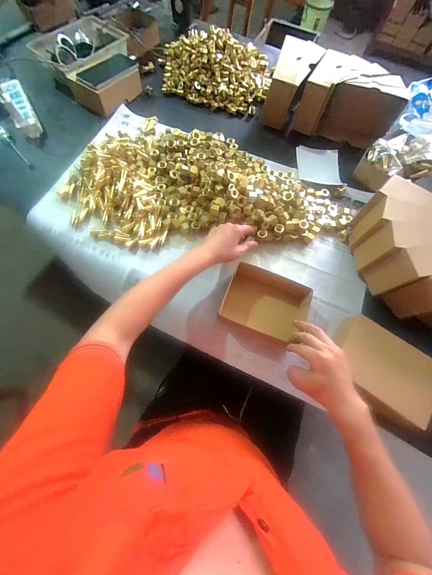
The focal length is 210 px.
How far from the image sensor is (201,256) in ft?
1.266

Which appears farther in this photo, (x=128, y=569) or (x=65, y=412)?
(x=65, y=412)

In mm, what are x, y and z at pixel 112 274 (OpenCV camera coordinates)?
(-227, -28, 471)

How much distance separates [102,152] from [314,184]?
1.780 feet

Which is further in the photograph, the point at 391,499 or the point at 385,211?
the point at 385,211

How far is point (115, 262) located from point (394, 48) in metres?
2.809

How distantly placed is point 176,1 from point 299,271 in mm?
1020

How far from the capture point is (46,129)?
0.602m

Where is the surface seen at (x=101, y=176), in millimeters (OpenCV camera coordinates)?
(-276, -270, 520)

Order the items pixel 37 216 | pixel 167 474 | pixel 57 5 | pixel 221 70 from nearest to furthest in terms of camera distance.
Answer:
pixel 167 474 < pixel 37 216 < pixel 221 70 < pixel 57 5

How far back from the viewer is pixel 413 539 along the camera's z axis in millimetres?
269

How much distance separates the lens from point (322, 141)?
620 millimetres

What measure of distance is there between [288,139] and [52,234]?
2.233 feet

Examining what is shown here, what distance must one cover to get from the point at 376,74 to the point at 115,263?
78.2 centimetres

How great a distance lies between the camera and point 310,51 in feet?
1.818

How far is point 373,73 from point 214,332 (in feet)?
2.434

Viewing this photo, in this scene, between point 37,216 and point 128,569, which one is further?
point 37,216

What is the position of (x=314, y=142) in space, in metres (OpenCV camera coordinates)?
(0.286, -0.423, 0.626)

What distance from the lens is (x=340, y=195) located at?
552mm

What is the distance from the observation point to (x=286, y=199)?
0.490 m

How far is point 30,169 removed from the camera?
0.560 meters

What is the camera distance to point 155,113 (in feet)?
2.139

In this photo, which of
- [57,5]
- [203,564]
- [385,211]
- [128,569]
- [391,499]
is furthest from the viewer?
[57,5]
